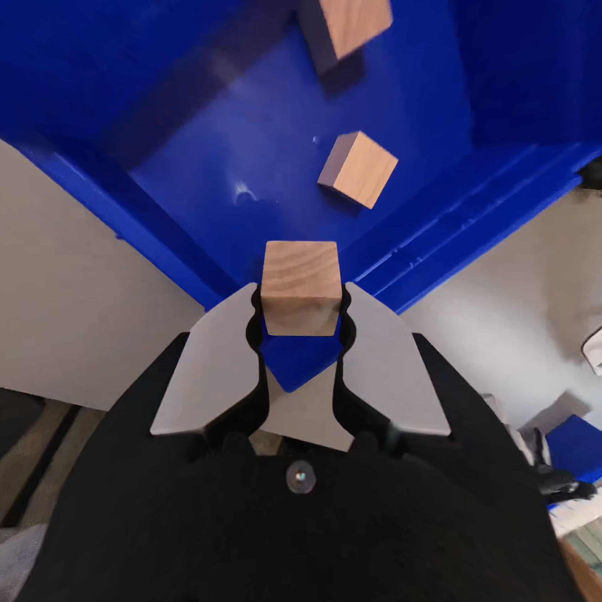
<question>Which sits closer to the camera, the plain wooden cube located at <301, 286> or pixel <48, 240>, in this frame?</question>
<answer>The plain wooden cube located at <301, 286></answer>
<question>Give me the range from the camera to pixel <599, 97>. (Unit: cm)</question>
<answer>Around 15.6 centimetres</answer>
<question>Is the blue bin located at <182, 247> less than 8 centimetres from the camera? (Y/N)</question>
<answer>N</answer>
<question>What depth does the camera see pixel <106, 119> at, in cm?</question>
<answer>Around 16.0 centimetres</answer>
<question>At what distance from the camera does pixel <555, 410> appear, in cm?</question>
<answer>Around 69.0 centimetres</answer>
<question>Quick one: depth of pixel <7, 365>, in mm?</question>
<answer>Around 223 millimetres</answer>
